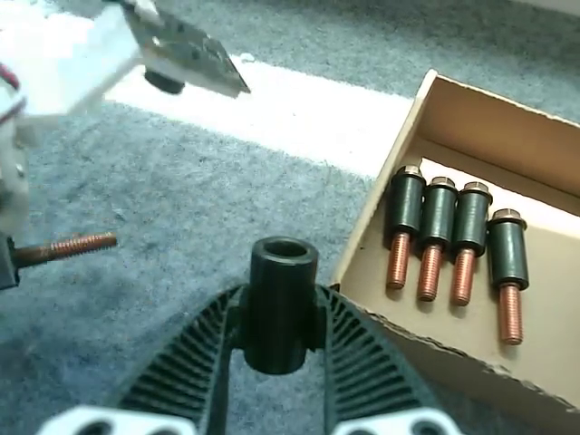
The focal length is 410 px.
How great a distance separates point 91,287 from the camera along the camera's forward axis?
0.679 ft

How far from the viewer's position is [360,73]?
31.3 centimetres

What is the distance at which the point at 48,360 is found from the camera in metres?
0.187

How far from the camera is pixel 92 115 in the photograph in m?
0.268

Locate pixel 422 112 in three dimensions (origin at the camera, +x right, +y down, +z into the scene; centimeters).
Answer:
(7.8, -6.7, 26.3)

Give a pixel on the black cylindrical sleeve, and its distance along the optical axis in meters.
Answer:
[282,271], 0.113 meters

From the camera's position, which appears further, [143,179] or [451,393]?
[143,179]

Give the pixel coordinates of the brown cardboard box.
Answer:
(471, 119)

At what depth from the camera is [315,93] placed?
297mm

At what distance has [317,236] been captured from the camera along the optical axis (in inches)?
9.19

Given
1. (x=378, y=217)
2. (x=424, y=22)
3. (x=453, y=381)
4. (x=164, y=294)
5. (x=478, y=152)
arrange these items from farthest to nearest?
(x=424, y=22), (x=478, y=152), (x=378, y=217), (x=164, y=294), (x=453, y=381)

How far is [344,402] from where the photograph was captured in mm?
81

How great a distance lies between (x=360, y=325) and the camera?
0.105m

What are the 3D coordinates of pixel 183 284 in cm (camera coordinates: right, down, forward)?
(-6.1, 3.4, 21.2)

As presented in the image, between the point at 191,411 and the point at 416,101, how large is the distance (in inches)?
7.72

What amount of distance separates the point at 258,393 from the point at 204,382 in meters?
0.111

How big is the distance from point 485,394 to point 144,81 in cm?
28.0

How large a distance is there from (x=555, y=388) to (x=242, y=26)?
32.2 centimetres

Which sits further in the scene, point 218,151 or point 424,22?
point 424,22
